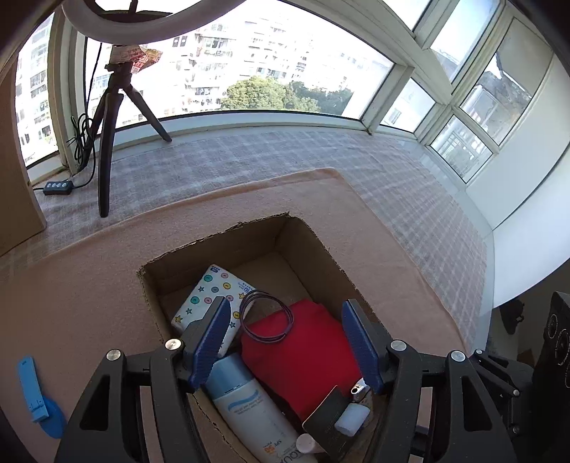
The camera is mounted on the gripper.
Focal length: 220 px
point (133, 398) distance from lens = 0.049 metres
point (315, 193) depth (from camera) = 0.377 metres
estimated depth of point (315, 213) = 0.347 metres
